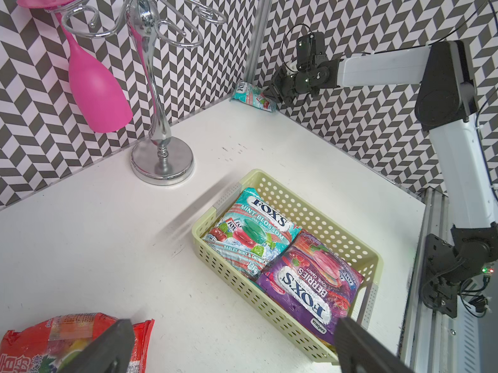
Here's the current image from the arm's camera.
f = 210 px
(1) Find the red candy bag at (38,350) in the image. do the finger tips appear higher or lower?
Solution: higher
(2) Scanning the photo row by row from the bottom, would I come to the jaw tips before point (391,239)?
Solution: yes
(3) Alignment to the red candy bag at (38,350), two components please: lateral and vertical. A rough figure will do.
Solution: 22cm to the left, then 17cm down
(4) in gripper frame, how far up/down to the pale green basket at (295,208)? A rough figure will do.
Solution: 12cm down
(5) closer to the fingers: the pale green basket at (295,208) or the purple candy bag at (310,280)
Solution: the purple candy bag
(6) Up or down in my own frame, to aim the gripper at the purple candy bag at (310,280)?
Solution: down
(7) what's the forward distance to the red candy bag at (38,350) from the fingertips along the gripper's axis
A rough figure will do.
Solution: around 9cm
